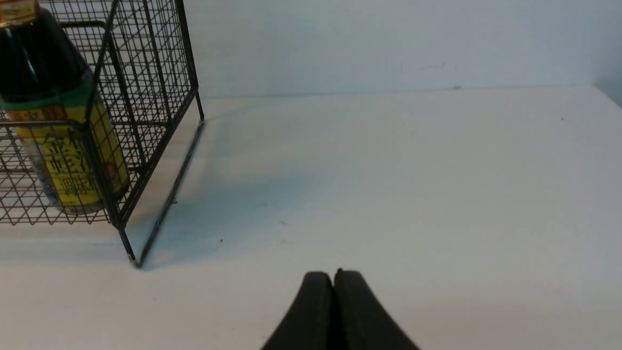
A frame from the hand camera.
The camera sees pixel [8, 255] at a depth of 368 millimeters.
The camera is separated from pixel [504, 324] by 299 millimeters.
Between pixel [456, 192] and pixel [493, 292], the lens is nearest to pixel [493, 292].
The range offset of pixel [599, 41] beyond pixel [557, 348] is 277 millimeters.
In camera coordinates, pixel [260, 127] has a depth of 532 millimeters.
